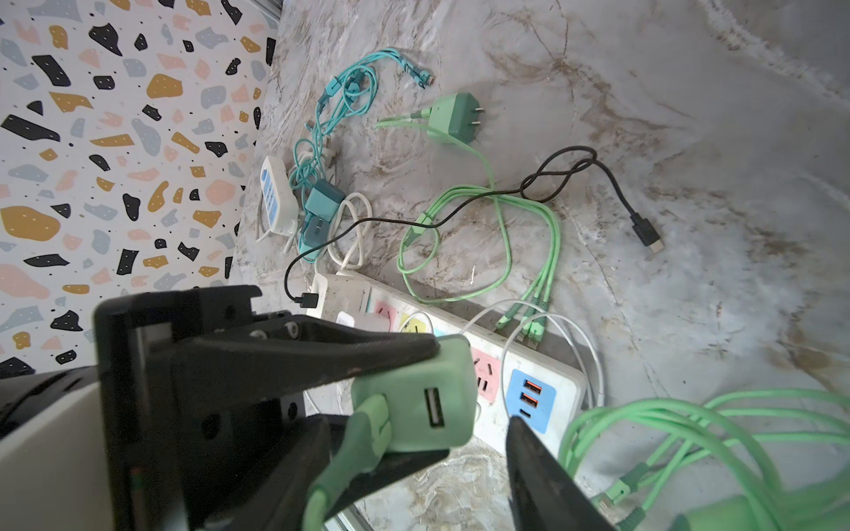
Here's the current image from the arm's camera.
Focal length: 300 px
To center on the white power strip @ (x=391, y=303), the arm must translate left.
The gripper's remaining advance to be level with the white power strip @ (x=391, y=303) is 213 mm.
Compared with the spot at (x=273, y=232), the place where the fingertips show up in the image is lower.
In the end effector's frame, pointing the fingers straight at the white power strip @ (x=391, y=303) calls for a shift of 32 mm to the left and 95 mm down.
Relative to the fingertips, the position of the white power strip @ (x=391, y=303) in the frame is higher.
